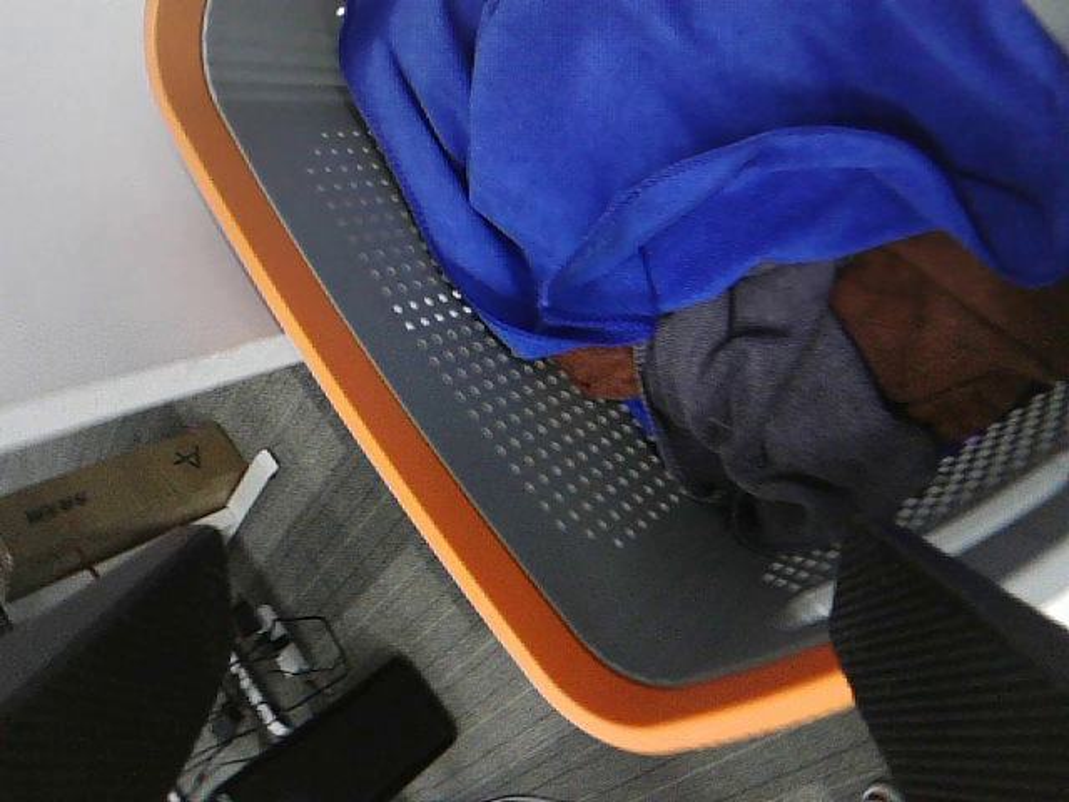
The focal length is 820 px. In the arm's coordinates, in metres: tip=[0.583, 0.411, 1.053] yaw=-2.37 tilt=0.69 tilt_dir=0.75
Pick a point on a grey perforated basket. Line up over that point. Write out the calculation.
Grey perforated basket: pixel (501, 451)
Where the gripper would land: (972, 266)
Gap right in the image: about -0.151 m
Gap up in the image: about -0.091 m
Image right, in the arm's axes = (cos(yaw), sin(yaw)) = (cos(-2.37), sin(-2.37)) = (-0.717, -0.697)
Image up, in the arm's axes = (-sin(yaw), cos(yaw)) = (0.697, -0.717)
Move = gap right * image right + gap up * image up = -0.151 * (-0.717, -0.697) + (-0.091) * (0.697, -0.717) = (0.045, 0.170) m
Target = tip + move = (0.583, 0.411) + (0.045, 0.170) = (0.628, 0.581) m
Length of the move = sqrt(0.045^2 + 0.170^2) = 0.176 m
Lined up before the move (within 0.02 m)? 0.176 >= 0.02, so no
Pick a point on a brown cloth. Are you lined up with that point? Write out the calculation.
Brown cloth: pixel (952, 328)
Where the gripper would land: (972, 266)
Gap right in the image: about -0.001 m
Gap up in the image: about -0.024 m
Image right, in the arm's axes = (cos(yaw), sin(yaw)) = (cos(-2.37), sin(-2.37)) = (-0.717, -0.697)
Image up, in the arm's axes = (-sin(yaw), cos(yaw)) = (0.697, -0.717)
Move = gap right * image right + gap up * image up = -0.001 * (-0.717, -0.697) + (-0.024) * (0.697, -0.717) = (-0.016, 0.018) m
Target = tip + move = (0.583, 0.411) + (-0.016, 0.018) = (0.567, 0.429) m
Length of the move = sqrt((-0.016)^2 + 0.018^2) = 0.024 m
Lined up (within 0.02 m)? 0.024 >= 0.02, so no
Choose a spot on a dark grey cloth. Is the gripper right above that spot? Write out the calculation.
Dark grey cloth: pixel (769, 403)
Where the gripper would land: (972, 266)
Gap right in the image: about -0.060 m
Gap up in the image: about -0.064 m
Image right, in the arm's axes = (cos(yaw), sin(yaw)) = (cos(-2.37), sin(-2.37)) = (-0.717, -0.697)
Image up, in the arm's axes = (-sin(yaw), cos(yaw)) = (0.697, -0.717)
Move = gap right * image right + gap up * image up = -0.060 * (-0.717, -0.697) + (-0.064) * (0.697, -0.717) = (-0.002, 0.088) m
Target = tip + move = (0.583, 0.411) + (-0.002, 0.088) = (0.581, 0.499) m
Length of the move = sqrt((-0.002)^2 + 0.088^2) = 0.088 m
Lined up (within 0.02 m)? 0.088 >= 0.02, so no
